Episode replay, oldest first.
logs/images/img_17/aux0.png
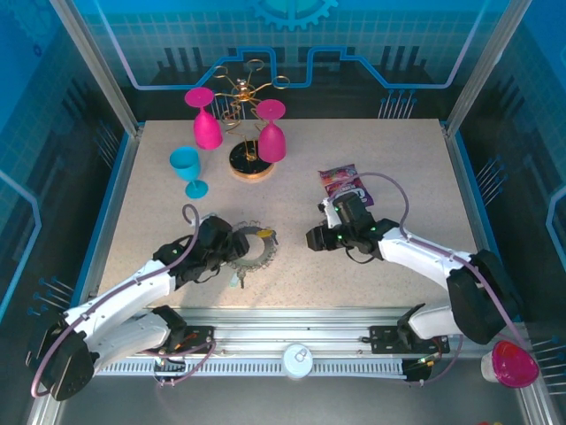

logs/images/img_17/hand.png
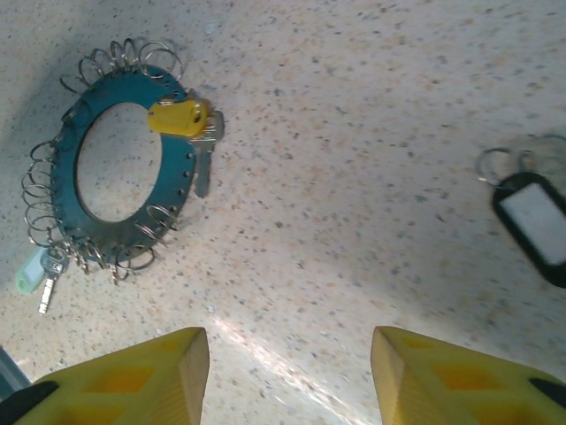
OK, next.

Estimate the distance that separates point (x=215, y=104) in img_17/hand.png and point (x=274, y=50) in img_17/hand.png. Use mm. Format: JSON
{"result_mm": 47}
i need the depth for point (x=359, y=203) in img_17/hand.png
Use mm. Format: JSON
{"result_mm": 167}
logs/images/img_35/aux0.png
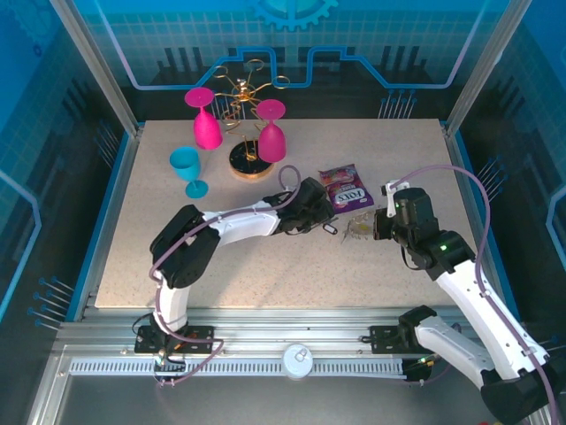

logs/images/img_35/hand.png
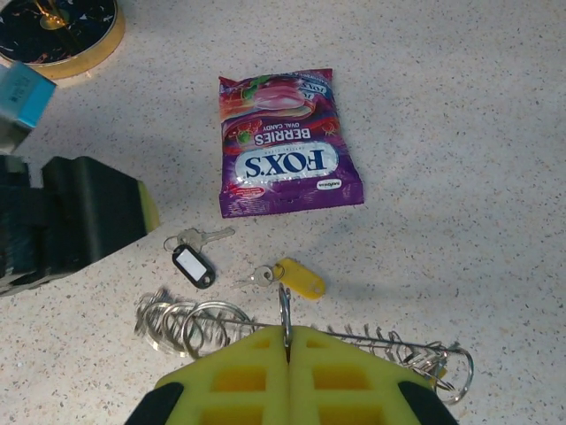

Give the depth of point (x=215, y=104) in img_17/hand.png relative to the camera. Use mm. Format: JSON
{"result_mm": 211}
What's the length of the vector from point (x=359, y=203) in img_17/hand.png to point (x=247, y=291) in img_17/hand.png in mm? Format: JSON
{"result_mm": 75}
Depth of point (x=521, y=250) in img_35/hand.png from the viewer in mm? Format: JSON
{"result_mm": 312}
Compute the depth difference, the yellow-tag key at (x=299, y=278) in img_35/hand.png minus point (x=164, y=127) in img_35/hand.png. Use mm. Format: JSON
{"result_mm": -73}
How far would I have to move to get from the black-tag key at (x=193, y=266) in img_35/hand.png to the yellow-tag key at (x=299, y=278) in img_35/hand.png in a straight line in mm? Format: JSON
{"result_mm": 97}
